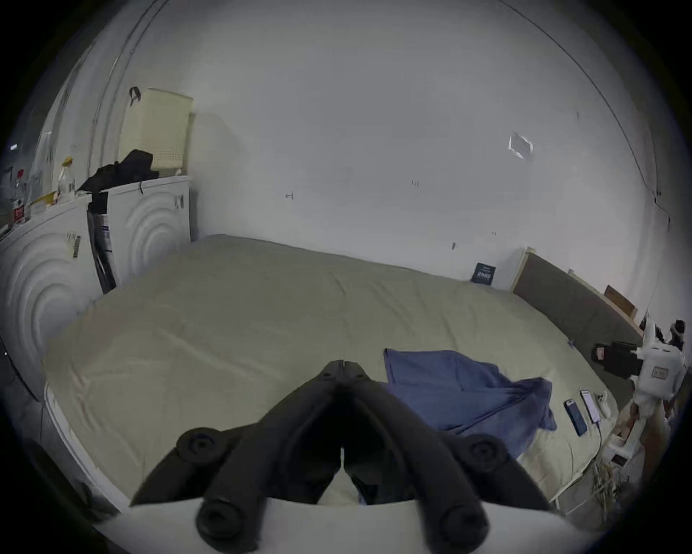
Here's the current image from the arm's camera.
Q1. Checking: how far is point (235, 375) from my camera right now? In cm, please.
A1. 33.3 centimeters

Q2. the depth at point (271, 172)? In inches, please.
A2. 37.7 inches

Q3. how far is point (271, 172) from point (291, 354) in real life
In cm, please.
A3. 94.8 centimeters

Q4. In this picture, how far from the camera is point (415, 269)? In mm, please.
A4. 1171 millimeters

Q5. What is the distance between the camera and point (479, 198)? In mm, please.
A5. 977 millimeters

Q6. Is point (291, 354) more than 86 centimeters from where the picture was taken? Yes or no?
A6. no

